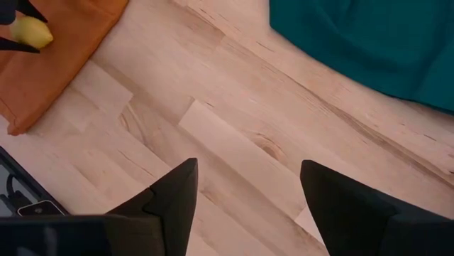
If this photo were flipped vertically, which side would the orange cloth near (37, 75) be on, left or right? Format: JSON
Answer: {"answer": "left"}
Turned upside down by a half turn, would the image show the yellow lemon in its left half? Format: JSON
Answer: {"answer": "no"}
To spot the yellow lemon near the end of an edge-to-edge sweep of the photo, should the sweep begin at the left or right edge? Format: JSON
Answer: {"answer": "right"}
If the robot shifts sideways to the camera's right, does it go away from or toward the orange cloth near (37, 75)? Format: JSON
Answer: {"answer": "away from"}
